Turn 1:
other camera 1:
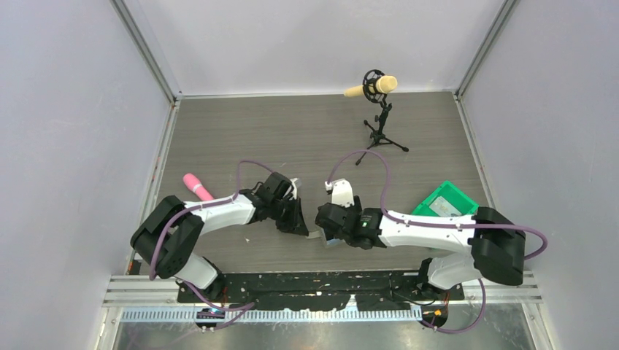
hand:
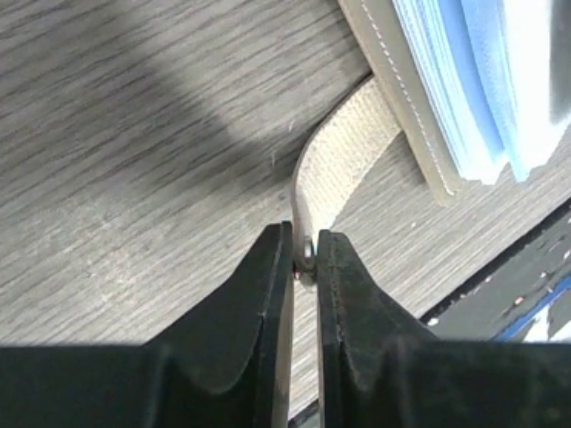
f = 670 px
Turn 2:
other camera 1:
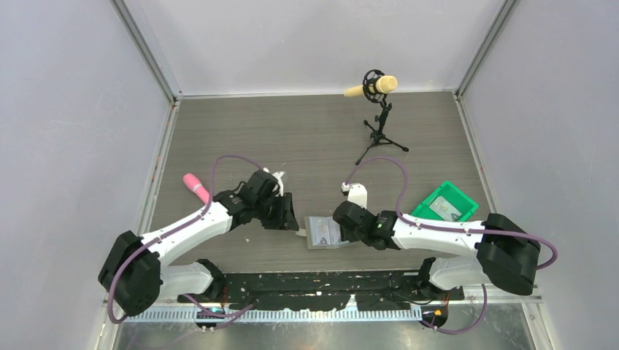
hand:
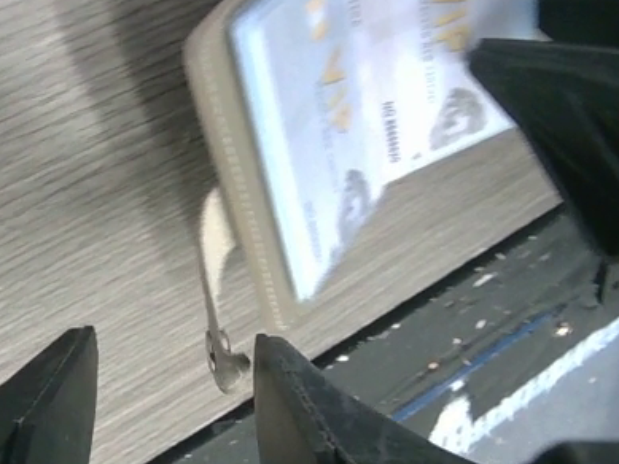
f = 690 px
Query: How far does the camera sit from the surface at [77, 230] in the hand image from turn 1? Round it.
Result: 13 cm
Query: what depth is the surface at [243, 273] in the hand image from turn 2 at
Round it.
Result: 24 cm
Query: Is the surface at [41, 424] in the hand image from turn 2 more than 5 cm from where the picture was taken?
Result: Yes
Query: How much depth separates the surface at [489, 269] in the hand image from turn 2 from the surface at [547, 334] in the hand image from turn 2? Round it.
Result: 6 cm
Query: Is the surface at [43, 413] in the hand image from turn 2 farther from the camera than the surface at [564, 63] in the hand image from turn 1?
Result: No
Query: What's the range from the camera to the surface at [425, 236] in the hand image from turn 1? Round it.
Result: 22 cm
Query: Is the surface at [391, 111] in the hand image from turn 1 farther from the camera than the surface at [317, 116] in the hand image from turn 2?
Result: No
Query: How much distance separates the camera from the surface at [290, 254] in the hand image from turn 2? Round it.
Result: 21 cm
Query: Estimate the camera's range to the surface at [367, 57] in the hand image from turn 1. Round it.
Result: 15 cm
